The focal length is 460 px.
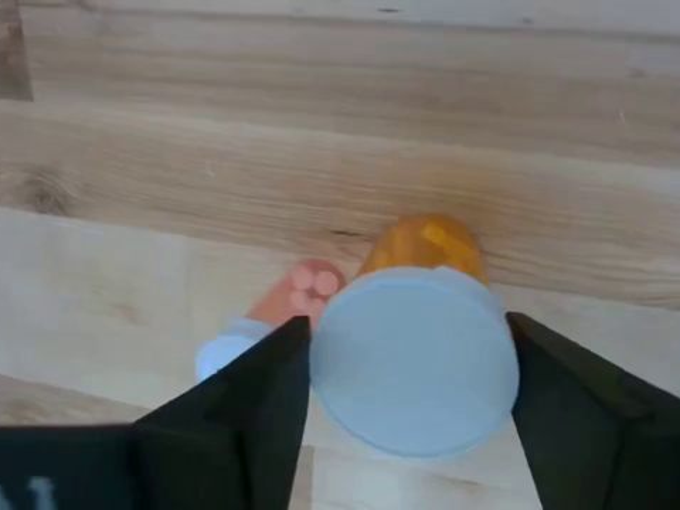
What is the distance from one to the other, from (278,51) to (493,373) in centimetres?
11.4

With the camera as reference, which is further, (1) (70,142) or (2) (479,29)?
(1) (70,142)

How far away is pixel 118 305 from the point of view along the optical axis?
19.7 centimetres

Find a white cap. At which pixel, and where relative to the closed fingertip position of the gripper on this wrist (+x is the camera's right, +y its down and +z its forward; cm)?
(414, 361), offset (0.1, 0.4, -1.1)

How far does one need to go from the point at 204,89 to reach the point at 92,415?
0.168 metres

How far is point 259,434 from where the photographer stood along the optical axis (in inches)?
2.74

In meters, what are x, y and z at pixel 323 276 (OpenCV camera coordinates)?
(-0.006, 0.008, 0.164)

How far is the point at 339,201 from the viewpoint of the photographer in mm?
157

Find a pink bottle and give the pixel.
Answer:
(271, 319)

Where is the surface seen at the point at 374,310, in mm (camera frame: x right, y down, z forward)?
(7, 12, 96)

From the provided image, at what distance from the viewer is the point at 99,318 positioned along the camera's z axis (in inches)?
7.94

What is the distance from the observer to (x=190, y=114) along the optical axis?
0.159m

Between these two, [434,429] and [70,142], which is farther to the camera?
[70,142]

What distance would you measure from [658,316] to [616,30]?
3.49 inches

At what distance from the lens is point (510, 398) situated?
89mm

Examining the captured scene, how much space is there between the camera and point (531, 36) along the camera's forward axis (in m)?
0.126

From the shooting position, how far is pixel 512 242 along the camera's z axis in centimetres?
14.7

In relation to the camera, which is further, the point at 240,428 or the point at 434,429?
the point at 434,429

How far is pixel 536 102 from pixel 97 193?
15.9 cm
